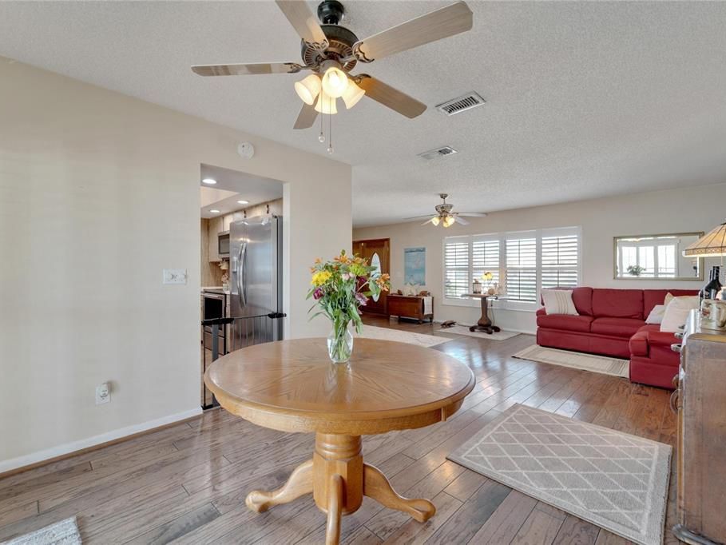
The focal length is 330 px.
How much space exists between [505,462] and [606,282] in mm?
4926

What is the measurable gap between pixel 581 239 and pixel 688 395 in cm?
508

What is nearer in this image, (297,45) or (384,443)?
(297,45)

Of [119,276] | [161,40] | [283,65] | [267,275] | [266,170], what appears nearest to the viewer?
[283,65]

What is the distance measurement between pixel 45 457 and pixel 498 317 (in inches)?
274

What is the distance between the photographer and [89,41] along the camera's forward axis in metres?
1.79

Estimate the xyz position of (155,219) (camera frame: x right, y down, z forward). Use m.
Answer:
(-1.62, -0.41, 2.48)

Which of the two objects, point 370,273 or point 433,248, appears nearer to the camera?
point 370,273

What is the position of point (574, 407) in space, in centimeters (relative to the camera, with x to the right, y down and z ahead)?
(190, 121, 304)

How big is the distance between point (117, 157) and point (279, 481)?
246 cm

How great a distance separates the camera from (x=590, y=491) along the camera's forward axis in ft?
6.19

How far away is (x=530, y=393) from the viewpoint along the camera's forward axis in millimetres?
3360

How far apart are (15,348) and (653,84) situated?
4.42 meters

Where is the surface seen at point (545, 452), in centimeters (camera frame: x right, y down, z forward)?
(121, 121, 225)

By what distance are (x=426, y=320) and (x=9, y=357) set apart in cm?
700

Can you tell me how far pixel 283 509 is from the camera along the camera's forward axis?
1653 millimetres

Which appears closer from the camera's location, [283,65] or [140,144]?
[283,65]

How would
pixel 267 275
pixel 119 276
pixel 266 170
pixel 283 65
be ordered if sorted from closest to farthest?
pixel 283 65, pixel 119 276, pixel 266 170, pixel 267 275

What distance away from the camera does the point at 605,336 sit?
15.8 feet

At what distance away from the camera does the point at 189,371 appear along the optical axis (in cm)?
265

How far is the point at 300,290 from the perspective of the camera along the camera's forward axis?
3.43m

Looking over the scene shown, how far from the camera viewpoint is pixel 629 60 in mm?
2010

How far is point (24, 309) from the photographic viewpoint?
77.4 inches
